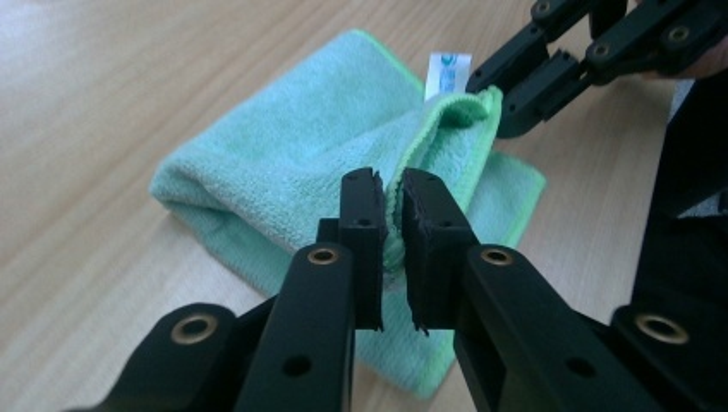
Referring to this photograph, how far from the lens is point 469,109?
0.136 m

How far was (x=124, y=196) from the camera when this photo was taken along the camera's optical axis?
0.515ft

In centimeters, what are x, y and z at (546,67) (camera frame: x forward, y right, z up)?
(15.0, 7.4, 5.6)

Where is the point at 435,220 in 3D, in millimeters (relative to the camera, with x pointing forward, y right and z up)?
(84, 16, -3)

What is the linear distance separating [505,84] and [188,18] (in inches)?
6.83

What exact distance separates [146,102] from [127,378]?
0.538 feet

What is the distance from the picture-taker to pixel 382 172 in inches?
4.82

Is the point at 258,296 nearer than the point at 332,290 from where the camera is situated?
No

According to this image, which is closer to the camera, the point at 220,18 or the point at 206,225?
the point at 206,225

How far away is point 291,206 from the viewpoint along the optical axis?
4.61 inches

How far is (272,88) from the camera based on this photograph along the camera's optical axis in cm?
16.3

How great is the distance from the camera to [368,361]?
5.29 inches

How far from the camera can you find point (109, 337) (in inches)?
5.28

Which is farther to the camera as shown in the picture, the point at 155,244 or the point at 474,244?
the point at 155,244

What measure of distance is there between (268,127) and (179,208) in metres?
0.048

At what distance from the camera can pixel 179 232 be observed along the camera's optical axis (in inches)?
6.06

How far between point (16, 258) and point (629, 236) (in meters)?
0.272
